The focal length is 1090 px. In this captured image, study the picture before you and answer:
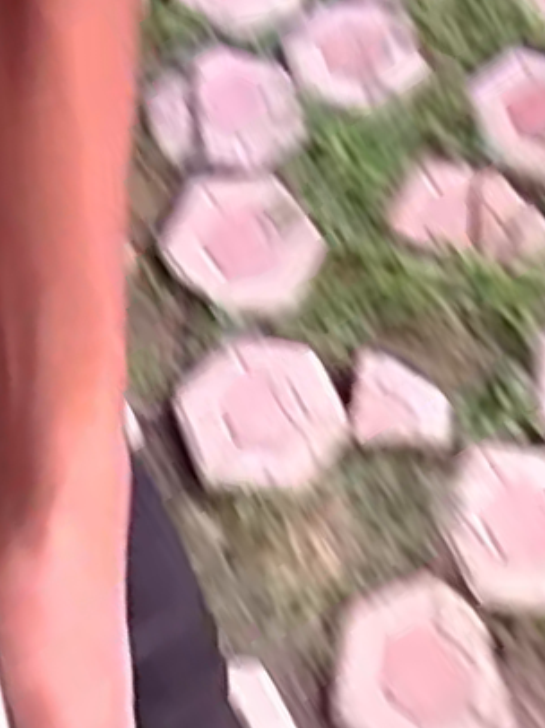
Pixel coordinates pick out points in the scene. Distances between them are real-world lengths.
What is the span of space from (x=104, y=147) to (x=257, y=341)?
3.396 feet

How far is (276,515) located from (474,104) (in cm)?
67.5

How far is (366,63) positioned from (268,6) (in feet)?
0.620

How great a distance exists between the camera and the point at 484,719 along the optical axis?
1.251m

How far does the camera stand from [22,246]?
0.379m

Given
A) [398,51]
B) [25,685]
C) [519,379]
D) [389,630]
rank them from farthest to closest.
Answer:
1. [398,51]
2. [519,379]
3. [389,630]
4. [25,685]

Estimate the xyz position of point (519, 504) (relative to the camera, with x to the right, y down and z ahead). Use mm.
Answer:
(304, 171, 1380)

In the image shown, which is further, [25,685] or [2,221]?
[2,221]

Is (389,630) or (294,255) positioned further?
(294,255)

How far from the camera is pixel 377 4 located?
1.598 metres

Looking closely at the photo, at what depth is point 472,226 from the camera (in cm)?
150.6

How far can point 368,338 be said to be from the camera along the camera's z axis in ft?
4.758

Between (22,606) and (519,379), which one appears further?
(519,379)

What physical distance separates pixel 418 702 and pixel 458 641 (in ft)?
0.266

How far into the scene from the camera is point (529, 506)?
54.32 inches

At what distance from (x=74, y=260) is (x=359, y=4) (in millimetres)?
1342

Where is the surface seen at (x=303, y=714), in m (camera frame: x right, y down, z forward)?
(0.035, 0.389, 1.272)

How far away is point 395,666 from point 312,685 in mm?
96

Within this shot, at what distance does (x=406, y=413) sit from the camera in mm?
1390

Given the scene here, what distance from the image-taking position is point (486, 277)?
1.485 m

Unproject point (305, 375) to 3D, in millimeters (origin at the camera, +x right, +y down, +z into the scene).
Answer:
(43, 14, 1419)

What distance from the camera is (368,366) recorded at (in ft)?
4.685

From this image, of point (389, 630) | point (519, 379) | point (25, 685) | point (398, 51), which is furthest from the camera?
point (398, 51)
